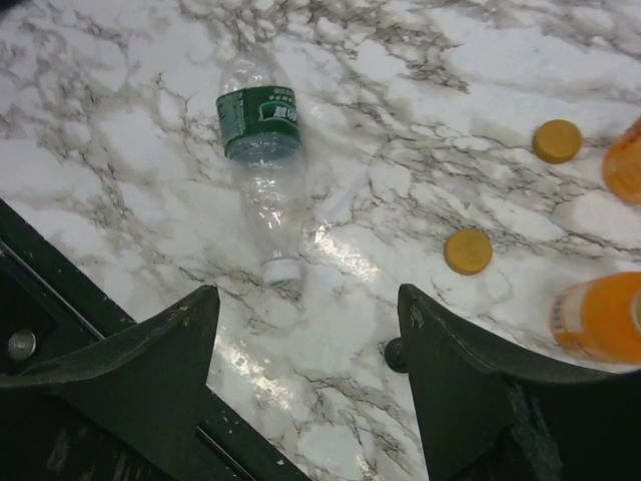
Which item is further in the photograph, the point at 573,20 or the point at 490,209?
the point at 573,20

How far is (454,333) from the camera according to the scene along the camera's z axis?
3.74 inches

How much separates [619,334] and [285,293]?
0.252 m

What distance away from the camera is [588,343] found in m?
0.274

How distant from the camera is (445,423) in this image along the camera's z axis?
0.302 ft

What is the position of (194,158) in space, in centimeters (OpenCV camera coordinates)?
(-13.5, -8.8, 41.3)

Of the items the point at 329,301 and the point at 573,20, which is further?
the point at 573,20

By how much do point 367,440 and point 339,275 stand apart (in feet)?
0.465

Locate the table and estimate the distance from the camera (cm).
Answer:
[130, 241], 40.0 cm

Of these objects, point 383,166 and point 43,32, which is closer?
point 383,166

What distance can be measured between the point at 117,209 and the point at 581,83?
0.482 m

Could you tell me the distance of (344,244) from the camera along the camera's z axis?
14.52 inches

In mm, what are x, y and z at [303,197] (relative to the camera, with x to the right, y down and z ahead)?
(-19, -44, 385)

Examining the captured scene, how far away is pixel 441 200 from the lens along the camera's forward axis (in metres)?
0.366

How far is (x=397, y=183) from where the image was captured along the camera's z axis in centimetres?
37.6

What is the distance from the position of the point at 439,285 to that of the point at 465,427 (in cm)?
27.8

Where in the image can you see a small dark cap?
(396, 353)

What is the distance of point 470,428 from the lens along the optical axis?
7.6 cm

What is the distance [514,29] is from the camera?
39.8 cm
